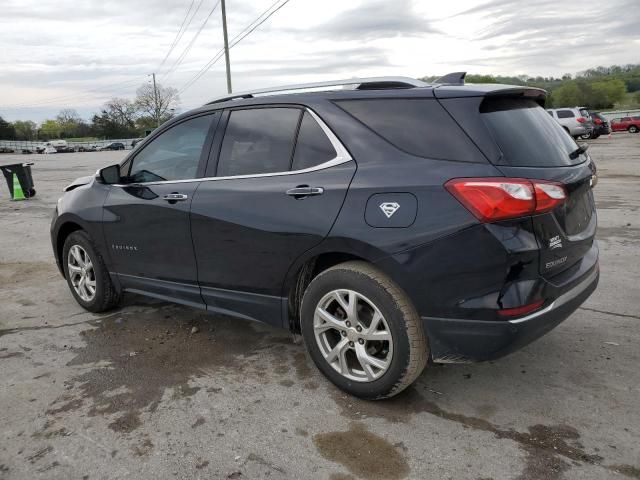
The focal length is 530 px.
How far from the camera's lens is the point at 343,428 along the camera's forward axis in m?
2.84

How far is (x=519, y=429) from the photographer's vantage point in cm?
276

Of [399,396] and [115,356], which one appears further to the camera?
[115,356]

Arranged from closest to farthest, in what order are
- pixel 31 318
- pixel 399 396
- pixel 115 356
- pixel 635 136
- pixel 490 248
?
pixel 490 248, pixel 399 396, pixel 115 356, pixel 31 318, pixel 635 136

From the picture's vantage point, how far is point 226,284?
141 inches

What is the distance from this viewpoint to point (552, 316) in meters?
2.70

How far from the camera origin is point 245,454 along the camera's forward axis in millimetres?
2627

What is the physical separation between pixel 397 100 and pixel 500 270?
3.62 feet

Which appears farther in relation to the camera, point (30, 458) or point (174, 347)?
point (174, 347)

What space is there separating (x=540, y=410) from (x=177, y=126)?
10.2ft

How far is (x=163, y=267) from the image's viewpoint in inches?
157

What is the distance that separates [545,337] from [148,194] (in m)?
3.12

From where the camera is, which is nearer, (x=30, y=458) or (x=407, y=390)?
(x=30, y=458)

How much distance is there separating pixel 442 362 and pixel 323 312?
723mm

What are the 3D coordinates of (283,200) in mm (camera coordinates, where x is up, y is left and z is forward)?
(236, 218, 3168)

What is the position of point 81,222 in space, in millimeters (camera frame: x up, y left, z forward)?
(151, 2062, 4594)

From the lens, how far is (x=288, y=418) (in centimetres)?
294

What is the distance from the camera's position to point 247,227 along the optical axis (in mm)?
3330

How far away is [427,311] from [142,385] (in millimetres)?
1887

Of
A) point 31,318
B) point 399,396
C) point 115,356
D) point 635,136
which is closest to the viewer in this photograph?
point 399,396

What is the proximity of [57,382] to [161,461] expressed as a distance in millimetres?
1275

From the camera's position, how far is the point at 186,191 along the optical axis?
12.2ft

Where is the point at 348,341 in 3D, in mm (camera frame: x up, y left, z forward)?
(-581, -163, 3039)
